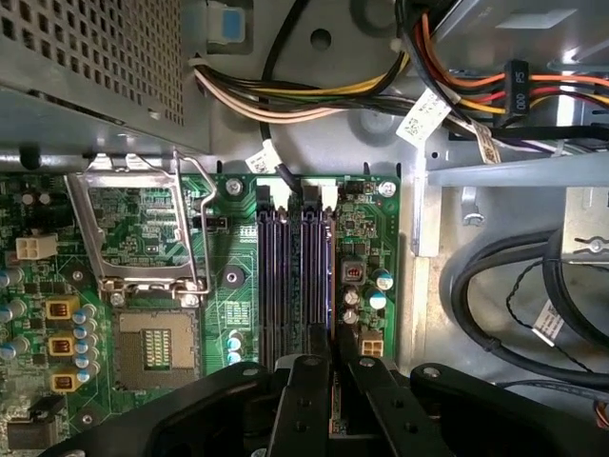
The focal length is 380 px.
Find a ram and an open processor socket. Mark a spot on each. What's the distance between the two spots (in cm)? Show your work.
Ram: pixel (324, 286), depth ≈ 16.2 cm
Open processor socket: pixel (152, 352), depth ≈ 18.6 cm
Gap in the image plane ≈ 9.2 cm
Depth gap = 18.6 - 16.2 = 2.4 cm
Total distance = sqrt(gap in the image plane^2 + depth gap^2) = sqrt(9.2^2 + 2.4^2) = 9.5 cm
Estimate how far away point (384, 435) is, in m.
0.076
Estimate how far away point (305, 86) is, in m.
0.174
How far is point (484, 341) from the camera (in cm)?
19.3
